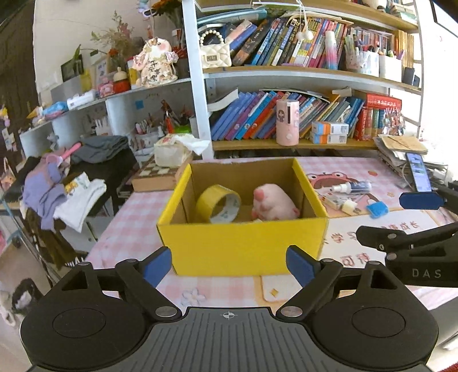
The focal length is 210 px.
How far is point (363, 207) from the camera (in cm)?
46.8
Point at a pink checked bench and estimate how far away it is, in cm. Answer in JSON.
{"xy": [129, 226], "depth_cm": 48.0}
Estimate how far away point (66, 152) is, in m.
0.737
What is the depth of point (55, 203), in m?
0.533
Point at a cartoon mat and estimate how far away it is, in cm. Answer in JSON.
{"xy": [381, 177], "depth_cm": 58.2}
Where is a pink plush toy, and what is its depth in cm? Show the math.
Location: (273, 206)
Endpoints: (253, 203), (292, 200)
Apparent size = √((292 - 253)² + (203 - 200)²) = 39 px
Actual size ≈ 8.0 cm
Distance from the camera = focal length · actual size / apparent size = 210 · 8.0 / 39 = 43.1 cm
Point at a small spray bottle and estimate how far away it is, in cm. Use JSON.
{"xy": [351, 187], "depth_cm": 50.0}
